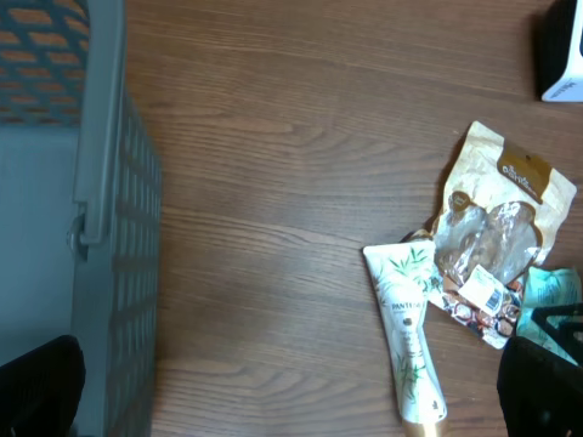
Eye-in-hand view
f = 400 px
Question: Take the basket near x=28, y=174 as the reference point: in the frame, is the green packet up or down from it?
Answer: down

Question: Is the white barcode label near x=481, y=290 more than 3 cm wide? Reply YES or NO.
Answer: YES

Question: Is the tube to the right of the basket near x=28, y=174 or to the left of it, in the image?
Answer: right

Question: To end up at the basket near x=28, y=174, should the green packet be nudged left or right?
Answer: left

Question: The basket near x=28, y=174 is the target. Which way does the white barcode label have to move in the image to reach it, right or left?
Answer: left

